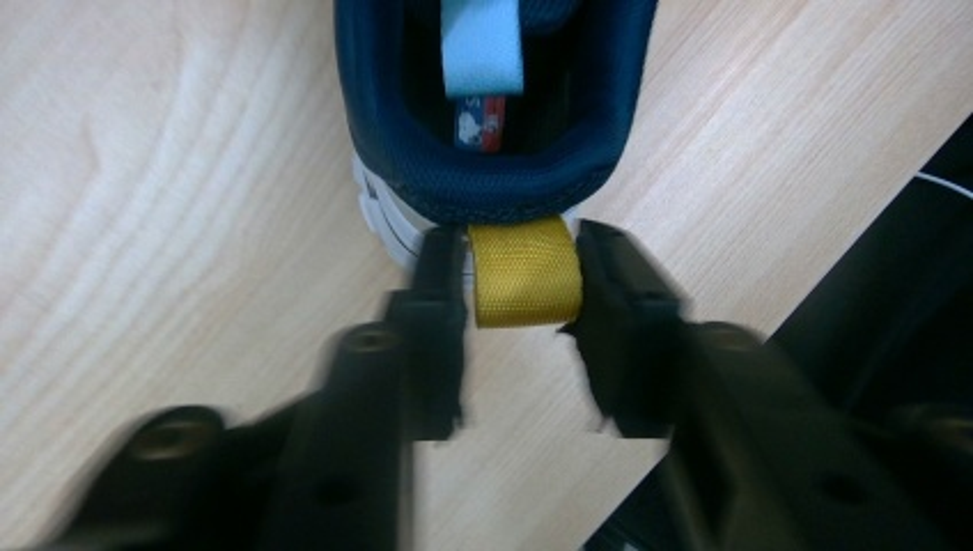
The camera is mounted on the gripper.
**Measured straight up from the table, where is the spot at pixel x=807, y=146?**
0mm.

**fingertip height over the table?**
88mm.

